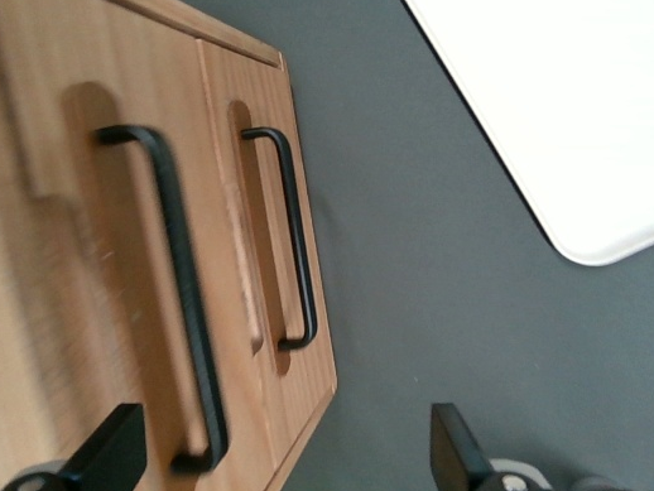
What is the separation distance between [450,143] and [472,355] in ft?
0.668

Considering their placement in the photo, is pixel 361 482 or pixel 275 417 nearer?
pixel 275 417

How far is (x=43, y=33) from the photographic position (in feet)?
0.621

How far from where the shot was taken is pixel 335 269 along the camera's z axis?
0.500 m

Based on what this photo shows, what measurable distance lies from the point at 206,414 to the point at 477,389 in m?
0.327

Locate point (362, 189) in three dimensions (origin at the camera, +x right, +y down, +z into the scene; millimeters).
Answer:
(35, -54, 474)

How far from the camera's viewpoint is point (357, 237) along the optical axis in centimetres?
48.5

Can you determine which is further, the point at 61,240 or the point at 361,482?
the point at 361,482

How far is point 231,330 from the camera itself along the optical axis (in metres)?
0.311

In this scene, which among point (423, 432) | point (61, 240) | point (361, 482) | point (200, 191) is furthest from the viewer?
point (361, 482)

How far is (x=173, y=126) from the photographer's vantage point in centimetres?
26.9

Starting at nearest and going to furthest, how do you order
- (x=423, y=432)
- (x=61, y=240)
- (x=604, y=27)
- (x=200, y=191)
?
(x=61, y=240), (x=200, y=191), (x=604, y=27), (x=423, y=432)

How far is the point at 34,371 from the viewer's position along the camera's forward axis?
0.552 feet

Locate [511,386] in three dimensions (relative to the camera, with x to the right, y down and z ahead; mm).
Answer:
(177, 136, 468)

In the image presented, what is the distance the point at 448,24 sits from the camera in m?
0.421

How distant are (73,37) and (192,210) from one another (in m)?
0.107

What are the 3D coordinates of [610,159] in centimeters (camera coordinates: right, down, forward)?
(23.4, -7.1, 40.6)

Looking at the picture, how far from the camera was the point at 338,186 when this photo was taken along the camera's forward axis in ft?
1.578

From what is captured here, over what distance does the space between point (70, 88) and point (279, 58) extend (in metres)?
0.284

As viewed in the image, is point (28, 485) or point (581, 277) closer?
point (28, 485)

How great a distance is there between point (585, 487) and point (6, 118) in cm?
54.0

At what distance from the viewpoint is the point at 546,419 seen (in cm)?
46.5

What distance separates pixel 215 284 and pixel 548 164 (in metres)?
0.300
